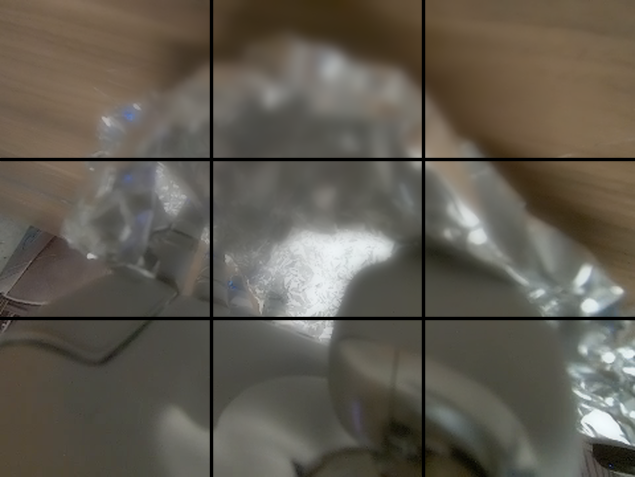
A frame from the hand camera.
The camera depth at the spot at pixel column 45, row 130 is 174 millimeters.
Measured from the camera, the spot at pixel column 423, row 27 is 83 millimeters away.
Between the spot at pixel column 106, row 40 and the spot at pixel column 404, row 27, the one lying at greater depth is the spot at pixel column 106, row 40.
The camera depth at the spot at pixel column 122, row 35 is 106 millimeters.
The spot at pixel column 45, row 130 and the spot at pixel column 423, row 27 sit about 226 millimeters from each other.
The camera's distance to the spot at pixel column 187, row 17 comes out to 95 millimeters.
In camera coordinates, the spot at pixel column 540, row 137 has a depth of 98 millimeters.
